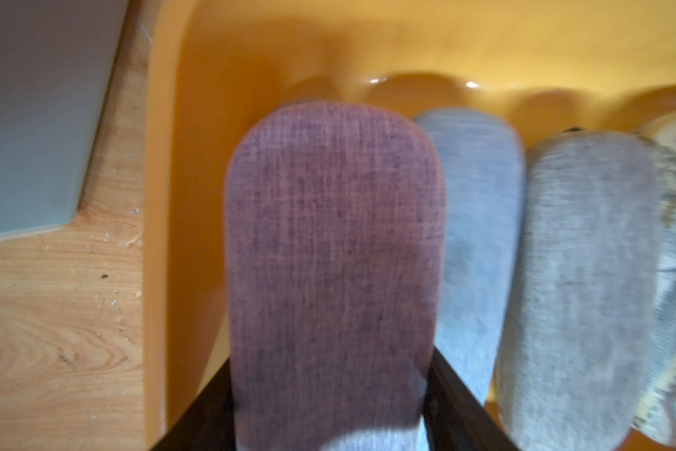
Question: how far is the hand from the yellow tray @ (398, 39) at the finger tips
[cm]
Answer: About 12.3 cm.

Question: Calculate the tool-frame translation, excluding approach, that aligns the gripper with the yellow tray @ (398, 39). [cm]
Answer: Right by 2.8 cm, up by 10.1 cm.

